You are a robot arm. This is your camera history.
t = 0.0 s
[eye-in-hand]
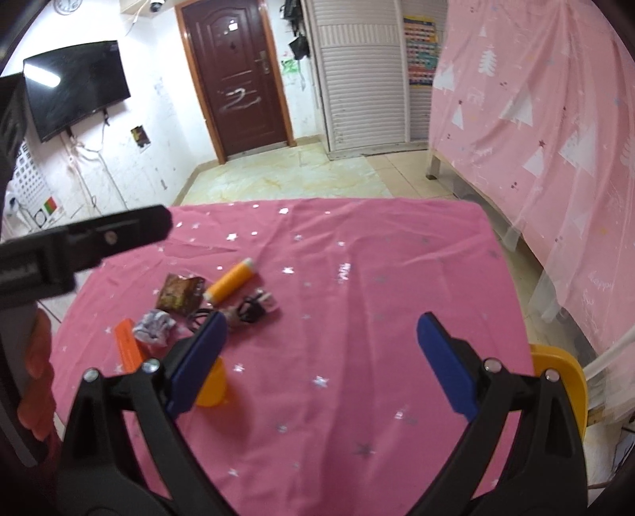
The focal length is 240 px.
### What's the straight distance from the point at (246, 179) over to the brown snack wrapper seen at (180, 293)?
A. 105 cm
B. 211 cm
B. 211 cm

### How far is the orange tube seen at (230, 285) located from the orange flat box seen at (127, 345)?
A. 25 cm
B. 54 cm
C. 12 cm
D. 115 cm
C. 12 cm

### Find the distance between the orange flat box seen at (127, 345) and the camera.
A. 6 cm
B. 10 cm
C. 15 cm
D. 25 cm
C. 15 cm

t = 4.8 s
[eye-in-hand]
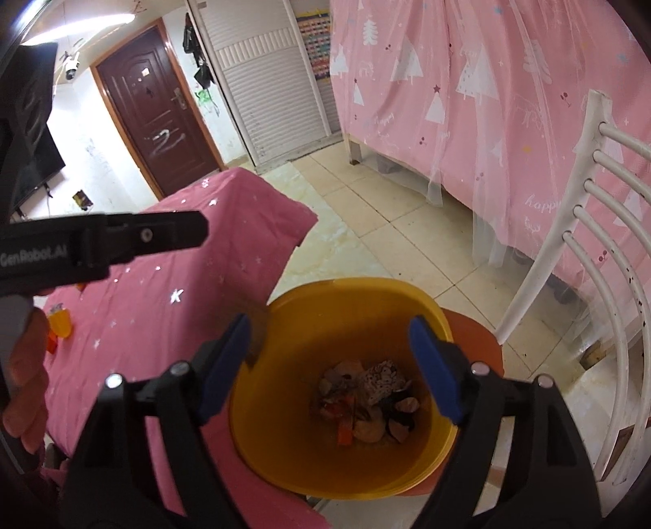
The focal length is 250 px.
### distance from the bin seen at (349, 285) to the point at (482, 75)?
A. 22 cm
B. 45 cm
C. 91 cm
C. 91 cm

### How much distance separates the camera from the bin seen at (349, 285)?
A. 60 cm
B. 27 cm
B. 27 cm

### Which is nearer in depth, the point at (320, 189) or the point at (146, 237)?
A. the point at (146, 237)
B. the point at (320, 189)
A. the point at (146, 237)

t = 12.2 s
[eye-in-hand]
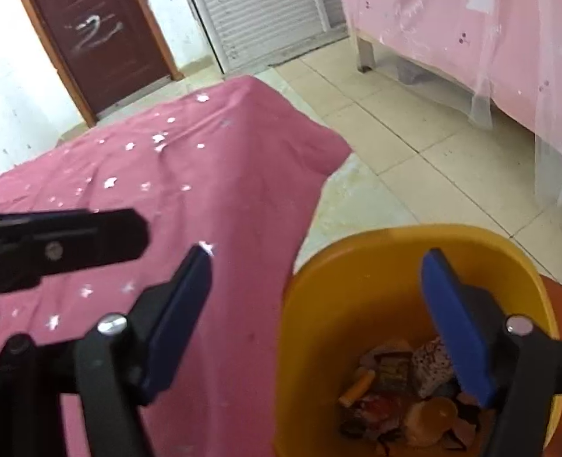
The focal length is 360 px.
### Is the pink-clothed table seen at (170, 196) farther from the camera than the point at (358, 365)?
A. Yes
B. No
B. No

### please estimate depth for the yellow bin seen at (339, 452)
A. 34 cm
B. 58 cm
A. 34 cm

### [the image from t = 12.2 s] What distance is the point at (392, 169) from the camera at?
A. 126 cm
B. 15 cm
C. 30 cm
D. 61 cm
A. 126 cm

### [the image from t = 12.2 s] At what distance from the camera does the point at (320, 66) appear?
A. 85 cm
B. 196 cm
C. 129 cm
B. 196 cm

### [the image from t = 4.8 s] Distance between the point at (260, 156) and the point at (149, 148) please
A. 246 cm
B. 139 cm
B. 139 cm

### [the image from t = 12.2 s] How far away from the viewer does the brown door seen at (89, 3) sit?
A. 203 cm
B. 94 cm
A. 203 cm

